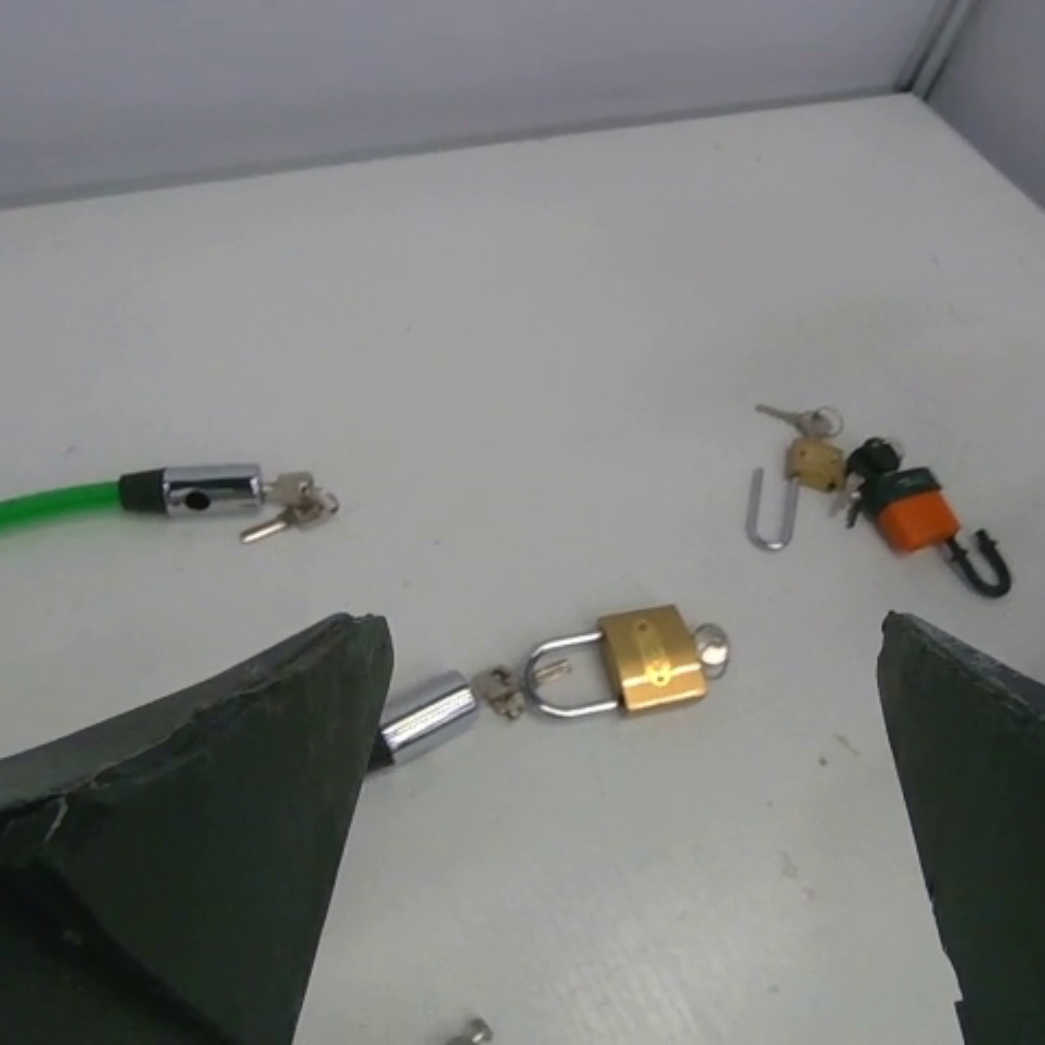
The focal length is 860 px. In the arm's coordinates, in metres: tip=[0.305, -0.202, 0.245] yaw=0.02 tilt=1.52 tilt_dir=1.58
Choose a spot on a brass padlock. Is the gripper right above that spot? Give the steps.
Brass padlock: at (660, 665)
Where the gripper would land: (491, 919)
Offset right in the picture ≈ 0.062 m
Offset up in the picture ≈ 0.106 m
Picture right, in the arm's axes = (cos(yaw), sin(yaw)) = (cos(0.02), sin(0.02)) = (1.000, 0.020)
Picture up, in the arm's axes = (-sin(yaw), cos(yaw)) = (-0.020, 1.000)
Move = offset right × picture right + offset up × picture up = 0.062 × (1.000, 0.020) + 0.106 × (-0.020, 1.000) = (0.060, 0.107) m
Target = tip + move = (0.305, -0.202) + (0.060, 0.107) = (0.365, -0.095) m
Distance to move = √(0.060² + 0.107²) = 0.123 m
Lined up (within 0.02 m)? 0.123 ≥ 0.02, so no
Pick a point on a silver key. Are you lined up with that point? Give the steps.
Silver key: at (821, 423)
Where the gripper would land: (491, 919)
Offset right in the picture ≈ 0.166 m
Offset up in the picture ≈ 0.284 m
Picture right, in the arm's axes = (cos(yaw), sin(yaw)) = (cos(0.02), sin(0.02)) = (1.000, 0.020)
Picture up, in the arm's axes = (-sin(yaw), cos(yaw)) = (-0.020, 1.000)
Move = offset right × picture right + offset up × picture up = 0.166 × (1.000, 0.020) + 0.284 × (-0.020, 1.000) = (0.160, 0.287) m
Target = tip + move = (0.305, -0.202) + (0.160, 0.287) = (0.465, 0.085) m
Distance to move = √(0.160² + 0.287²) = 0.329 m
Lined up (within 0.02 m)? 0.329 ≥ 0.02, so no
